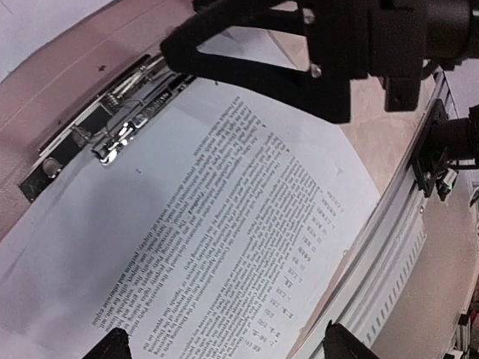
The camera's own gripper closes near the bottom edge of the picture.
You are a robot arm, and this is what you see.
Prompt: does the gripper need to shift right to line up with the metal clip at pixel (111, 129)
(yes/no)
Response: no

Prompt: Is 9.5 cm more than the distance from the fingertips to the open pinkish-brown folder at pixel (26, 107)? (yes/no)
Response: no

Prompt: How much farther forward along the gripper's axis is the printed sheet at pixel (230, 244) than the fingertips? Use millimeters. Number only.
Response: 93

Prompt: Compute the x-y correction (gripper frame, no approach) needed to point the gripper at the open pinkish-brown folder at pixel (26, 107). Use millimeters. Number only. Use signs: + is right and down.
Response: -100, -70

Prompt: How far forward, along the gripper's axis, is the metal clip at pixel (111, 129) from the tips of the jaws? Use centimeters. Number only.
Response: 7.9

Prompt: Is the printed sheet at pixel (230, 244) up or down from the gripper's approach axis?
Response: down

